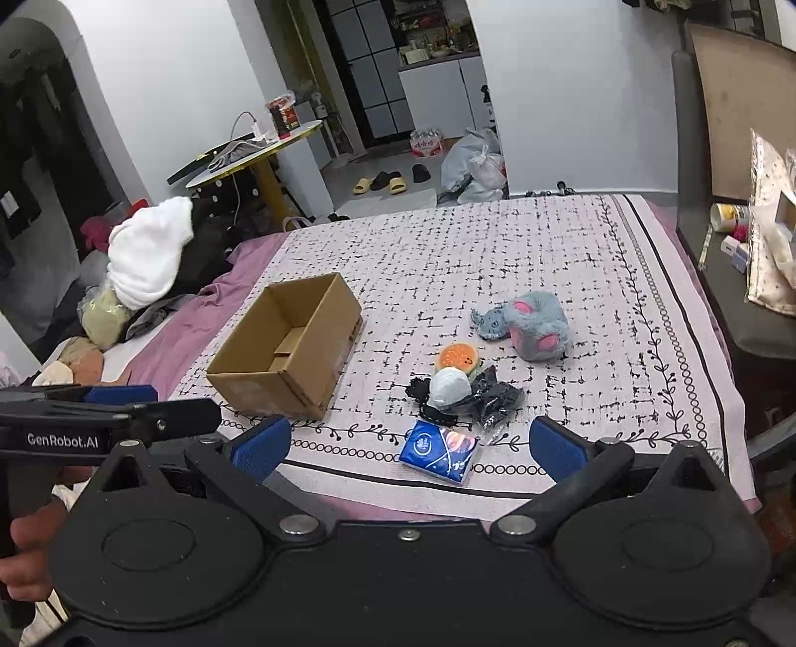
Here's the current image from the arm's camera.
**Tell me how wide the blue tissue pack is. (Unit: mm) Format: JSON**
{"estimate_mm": 72}

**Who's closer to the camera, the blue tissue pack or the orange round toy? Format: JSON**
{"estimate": "blue tissue pack"}

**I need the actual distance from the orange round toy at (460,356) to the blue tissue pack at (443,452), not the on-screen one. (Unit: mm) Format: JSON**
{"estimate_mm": 129}

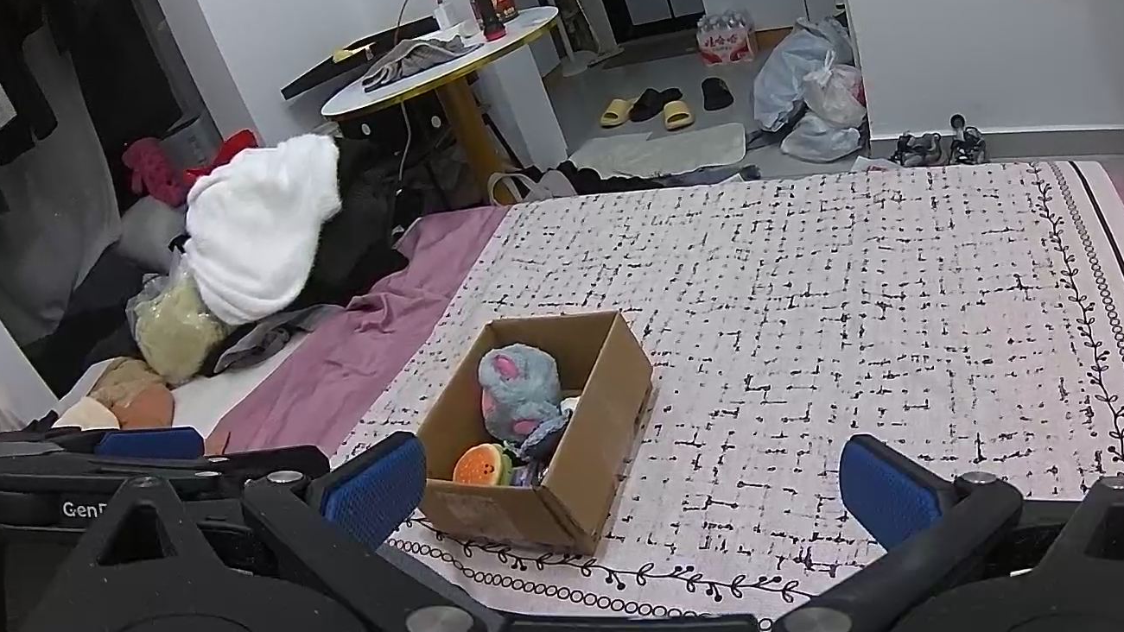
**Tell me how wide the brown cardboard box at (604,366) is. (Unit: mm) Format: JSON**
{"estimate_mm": 186}

